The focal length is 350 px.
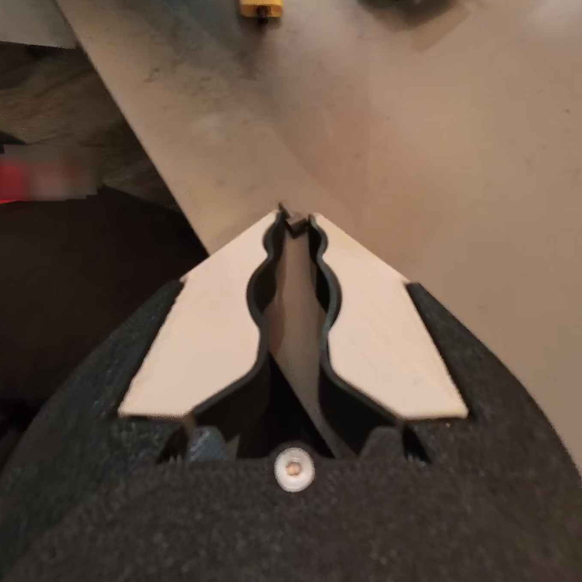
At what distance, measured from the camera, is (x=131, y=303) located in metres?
0.28

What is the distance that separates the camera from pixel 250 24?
6.82 inches

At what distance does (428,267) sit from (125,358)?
12.5 cm

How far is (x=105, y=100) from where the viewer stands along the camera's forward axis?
3.181 ft

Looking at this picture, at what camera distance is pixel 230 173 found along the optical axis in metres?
0.16

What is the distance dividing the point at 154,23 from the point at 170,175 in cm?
9.2

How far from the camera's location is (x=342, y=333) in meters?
0.08

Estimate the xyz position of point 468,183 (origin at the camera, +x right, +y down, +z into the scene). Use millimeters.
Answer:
(87, -54, 162)

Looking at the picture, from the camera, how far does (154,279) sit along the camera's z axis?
286mm

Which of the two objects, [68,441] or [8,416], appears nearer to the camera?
[68,441]

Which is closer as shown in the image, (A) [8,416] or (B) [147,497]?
(B) [147,497]

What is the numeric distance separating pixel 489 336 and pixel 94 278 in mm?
267

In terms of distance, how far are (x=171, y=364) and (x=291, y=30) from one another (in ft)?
0.62

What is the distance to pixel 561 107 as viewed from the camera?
0.17m

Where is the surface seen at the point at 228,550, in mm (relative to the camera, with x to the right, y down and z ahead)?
(-8, 32, 49)

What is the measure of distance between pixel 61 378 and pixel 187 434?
261 mm

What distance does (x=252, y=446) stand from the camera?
140mm

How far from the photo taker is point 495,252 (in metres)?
0.15

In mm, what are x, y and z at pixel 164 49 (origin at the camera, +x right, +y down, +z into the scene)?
(-65, -125, 167)

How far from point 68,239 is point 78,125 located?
2.984 ft
